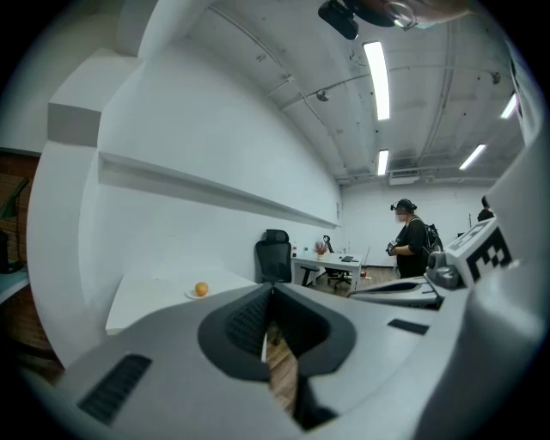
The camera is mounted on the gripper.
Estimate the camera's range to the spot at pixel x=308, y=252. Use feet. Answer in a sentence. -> The z-distance from the camera to the spot at pixel x=308, y=252 is 7.7 feet.
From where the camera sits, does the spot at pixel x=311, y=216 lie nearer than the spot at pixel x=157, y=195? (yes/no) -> No
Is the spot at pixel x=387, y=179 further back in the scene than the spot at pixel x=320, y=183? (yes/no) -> Yes
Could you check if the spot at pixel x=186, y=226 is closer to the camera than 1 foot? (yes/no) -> No
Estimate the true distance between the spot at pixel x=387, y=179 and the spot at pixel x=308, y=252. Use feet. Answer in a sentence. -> Measured in 3D, the distance from the spot at pixel x=387, y=179 to the spot at pixel x=308, y=252 is 13.3 feet.
